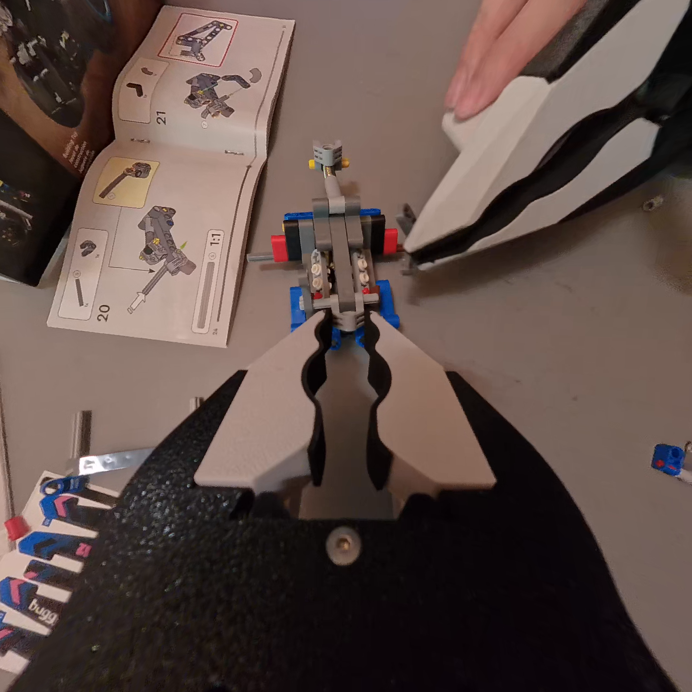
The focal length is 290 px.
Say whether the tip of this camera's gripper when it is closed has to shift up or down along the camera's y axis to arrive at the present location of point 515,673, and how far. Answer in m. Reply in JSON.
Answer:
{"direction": "down", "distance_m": 0.057}

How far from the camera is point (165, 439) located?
2.87 inches

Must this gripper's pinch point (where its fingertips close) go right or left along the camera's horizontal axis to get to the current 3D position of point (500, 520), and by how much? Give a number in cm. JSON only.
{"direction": "right", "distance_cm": 3.1}

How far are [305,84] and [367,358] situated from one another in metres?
0.21

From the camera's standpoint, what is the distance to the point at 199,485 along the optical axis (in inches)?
2.50

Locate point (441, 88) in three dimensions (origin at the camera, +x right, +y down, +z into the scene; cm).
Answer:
(7.3, -19.7, 22.2)

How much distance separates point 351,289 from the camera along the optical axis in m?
0.14

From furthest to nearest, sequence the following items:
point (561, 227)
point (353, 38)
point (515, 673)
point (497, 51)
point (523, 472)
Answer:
point (353, 38), point (561, 227), point (497, 51), point (523, 472), point (515, 673)

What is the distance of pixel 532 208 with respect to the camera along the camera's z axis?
120 millimetres

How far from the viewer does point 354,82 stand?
0.22 meters

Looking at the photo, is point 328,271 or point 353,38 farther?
point 353,38

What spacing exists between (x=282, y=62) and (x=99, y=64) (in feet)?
0.38

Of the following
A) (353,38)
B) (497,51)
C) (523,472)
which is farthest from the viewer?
(353,38)

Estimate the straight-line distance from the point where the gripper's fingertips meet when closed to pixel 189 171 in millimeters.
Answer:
144

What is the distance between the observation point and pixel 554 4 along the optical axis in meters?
0.10

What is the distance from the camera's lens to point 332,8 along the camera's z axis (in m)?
0.24

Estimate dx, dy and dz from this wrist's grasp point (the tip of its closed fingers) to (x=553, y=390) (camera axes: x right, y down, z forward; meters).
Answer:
(0.122, 0.041, 0.019)

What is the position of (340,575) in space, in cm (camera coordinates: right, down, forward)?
(-0.1, 3.7, 4.7)

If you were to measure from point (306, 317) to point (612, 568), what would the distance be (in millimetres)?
205

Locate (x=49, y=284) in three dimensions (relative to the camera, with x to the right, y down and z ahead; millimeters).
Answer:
(-177, -36, 173)

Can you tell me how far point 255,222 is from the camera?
0.19m

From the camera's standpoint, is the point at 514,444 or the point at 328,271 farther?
the point at 328,271

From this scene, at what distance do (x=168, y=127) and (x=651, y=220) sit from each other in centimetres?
33.6

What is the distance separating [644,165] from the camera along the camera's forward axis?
125 mm

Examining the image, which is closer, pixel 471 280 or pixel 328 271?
pixel 328 271

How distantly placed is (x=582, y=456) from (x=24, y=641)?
0.29 m

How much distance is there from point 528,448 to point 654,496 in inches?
6.39
